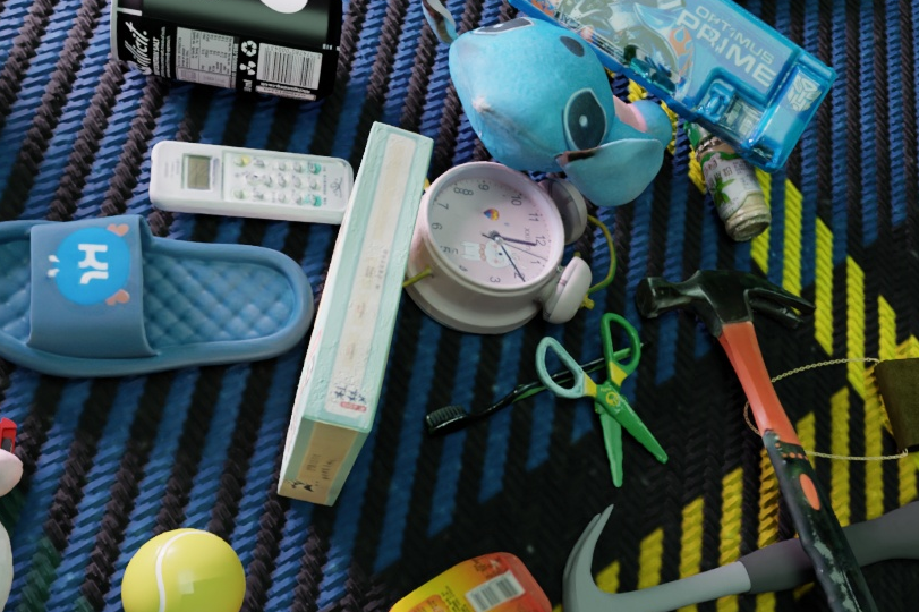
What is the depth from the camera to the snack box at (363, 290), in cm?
63.2
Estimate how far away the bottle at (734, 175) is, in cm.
83.8
